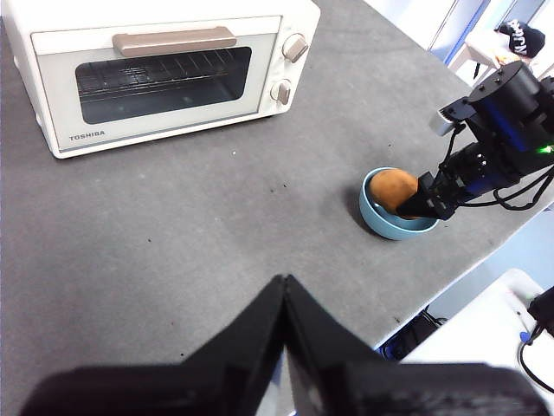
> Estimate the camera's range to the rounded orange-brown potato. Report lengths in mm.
It's about 554 millimetres away.
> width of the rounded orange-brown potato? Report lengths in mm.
That'd be about 56 millimetres.
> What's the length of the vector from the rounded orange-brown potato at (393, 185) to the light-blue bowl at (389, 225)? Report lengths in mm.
I'd say 56 millimetres.
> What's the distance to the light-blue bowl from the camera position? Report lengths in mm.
It's about 550 millimetres away.
